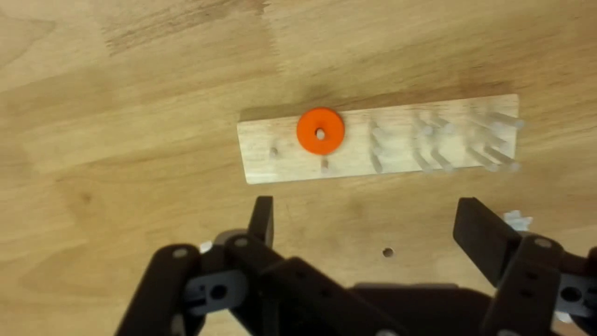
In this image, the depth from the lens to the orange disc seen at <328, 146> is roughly 26.4 cm.
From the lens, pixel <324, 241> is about 31.6 cm away.
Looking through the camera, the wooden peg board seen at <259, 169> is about 28.9 cm away.
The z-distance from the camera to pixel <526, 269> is 9.4 cm.
